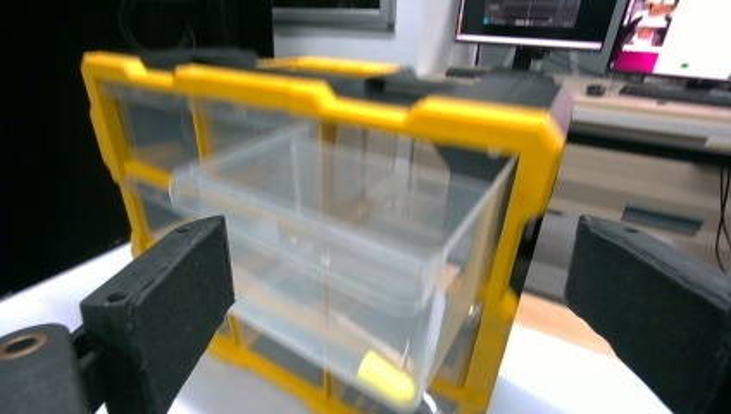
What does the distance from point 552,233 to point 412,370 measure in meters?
1.921

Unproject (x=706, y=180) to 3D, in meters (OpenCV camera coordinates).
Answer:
(1.042, -0.081, 1.136)

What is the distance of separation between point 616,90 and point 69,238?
1947 millimetres

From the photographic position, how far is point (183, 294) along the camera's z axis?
71 mm

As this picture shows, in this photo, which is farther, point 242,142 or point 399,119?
point 242,142

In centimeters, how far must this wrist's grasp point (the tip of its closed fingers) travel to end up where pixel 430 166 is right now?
9.8

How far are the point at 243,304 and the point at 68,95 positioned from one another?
4.292 ft

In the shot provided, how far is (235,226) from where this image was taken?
0.468 feet

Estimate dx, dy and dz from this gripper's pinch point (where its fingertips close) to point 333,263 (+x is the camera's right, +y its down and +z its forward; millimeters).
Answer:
(-19, 11, 7)

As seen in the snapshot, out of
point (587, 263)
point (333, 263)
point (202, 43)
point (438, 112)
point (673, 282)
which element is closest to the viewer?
point (673, 282)

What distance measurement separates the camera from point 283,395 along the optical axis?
0.386m

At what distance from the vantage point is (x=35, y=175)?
3.516ft

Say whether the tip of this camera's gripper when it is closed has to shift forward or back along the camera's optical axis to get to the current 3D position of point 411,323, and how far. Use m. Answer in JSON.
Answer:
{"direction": "forward", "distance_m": 0.022}

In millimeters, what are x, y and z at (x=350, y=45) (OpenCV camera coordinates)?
(-54, -638, 1480)

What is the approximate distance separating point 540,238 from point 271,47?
147.5cm

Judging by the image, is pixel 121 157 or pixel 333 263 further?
pixel 121 157

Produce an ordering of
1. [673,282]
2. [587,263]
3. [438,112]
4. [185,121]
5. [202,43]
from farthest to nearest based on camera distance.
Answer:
[202,43]
[185,121]
[438,112]
[587,263]
[673,282]

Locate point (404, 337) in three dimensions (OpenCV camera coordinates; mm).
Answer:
(15, 48, 139)

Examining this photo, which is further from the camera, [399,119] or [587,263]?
[399,119]

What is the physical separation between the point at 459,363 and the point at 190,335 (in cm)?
22.1

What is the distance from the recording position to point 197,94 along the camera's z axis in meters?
0.269

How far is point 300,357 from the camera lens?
0.363 m

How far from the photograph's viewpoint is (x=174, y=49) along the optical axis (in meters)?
1.391

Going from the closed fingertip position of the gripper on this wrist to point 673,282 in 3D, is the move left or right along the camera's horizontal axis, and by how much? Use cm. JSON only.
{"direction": "right", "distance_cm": 4.5}

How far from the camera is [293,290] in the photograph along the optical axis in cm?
16.2

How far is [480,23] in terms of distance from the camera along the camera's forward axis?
161.0 cm

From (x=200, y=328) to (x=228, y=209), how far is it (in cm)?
7.2
